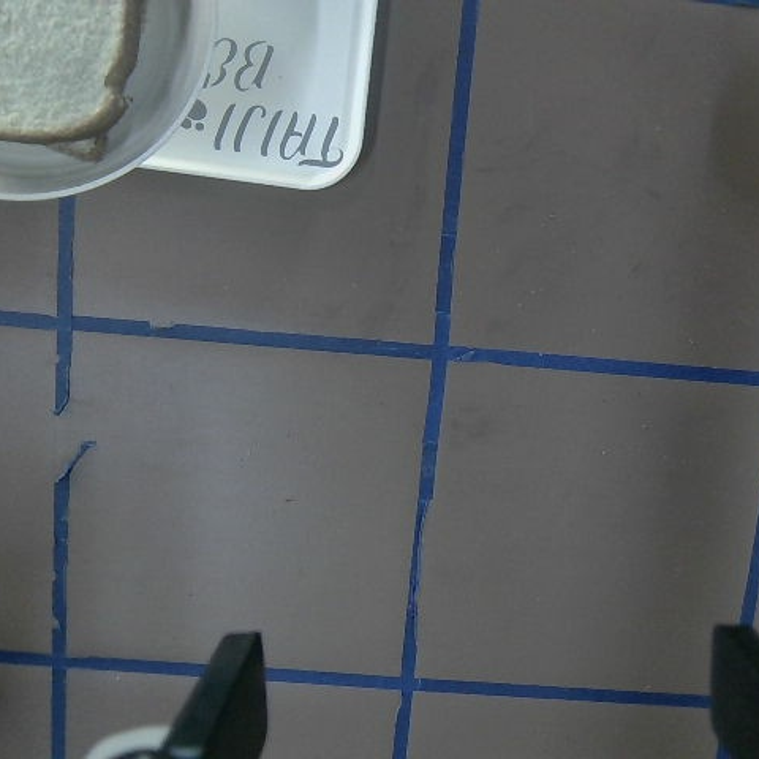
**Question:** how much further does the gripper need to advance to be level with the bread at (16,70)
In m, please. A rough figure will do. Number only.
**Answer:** 0.20

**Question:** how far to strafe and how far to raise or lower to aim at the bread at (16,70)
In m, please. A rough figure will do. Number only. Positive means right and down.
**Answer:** [-0.21, -0.18]

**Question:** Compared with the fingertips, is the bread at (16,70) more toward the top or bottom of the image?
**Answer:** top

